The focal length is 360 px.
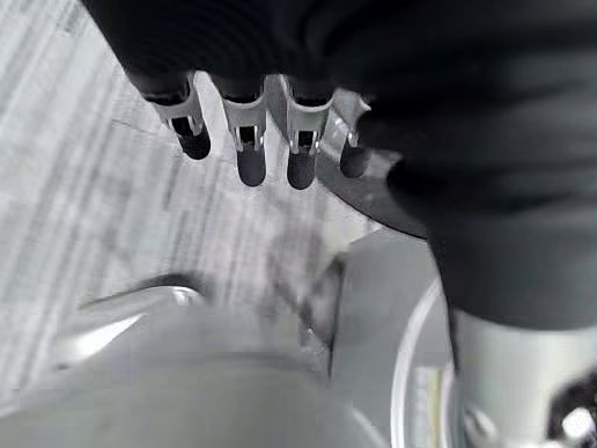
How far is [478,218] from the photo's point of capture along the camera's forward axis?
0.07 meters

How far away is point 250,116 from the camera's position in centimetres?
14.2

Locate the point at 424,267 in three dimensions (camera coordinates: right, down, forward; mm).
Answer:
(164, 58, 477)

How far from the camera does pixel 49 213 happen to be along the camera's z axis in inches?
20.36

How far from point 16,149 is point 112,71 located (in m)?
0.20

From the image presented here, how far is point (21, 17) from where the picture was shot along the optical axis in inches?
22.87

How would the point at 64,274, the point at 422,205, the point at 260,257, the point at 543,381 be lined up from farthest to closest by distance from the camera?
the point at 260,257 → the point at 64,274 → the point at 543,381 → the point at 422,205

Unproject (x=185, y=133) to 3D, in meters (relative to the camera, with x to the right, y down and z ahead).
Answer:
(-0.047, -0.038, 0.152)

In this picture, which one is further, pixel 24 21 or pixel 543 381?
pixel 24 21

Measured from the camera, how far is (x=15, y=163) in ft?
1.69

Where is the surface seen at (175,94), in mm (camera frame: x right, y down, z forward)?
(-36, -38, 107)

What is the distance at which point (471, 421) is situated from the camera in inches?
4.98

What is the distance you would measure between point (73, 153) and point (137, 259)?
0.19m

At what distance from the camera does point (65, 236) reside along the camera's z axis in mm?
518

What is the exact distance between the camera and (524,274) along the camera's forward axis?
0.267ft

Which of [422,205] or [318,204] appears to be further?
[318,204]

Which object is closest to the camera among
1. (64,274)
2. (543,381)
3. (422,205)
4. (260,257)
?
(422,205)

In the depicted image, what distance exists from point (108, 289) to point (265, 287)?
246 mm

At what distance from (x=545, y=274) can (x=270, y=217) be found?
0.60m

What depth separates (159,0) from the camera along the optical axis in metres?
0.06

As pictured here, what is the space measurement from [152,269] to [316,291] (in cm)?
28.6

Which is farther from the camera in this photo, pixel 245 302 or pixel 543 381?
pixel 245 302

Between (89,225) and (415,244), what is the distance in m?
0.48
